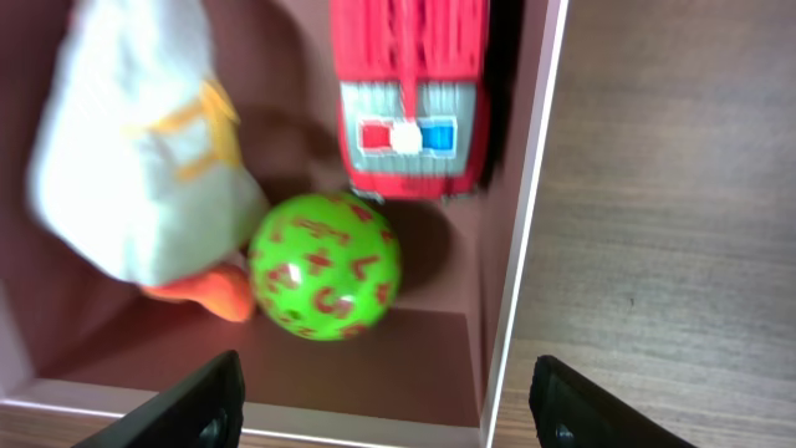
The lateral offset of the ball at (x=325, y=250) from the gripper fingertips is 2.6 cm to the left.
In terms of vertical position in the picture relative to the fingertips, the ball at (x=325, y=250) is further up.
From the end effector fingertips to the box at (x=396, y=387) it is 7.8 cm.
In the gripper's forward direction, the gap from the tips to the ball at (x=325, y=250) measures 6.0 cm.
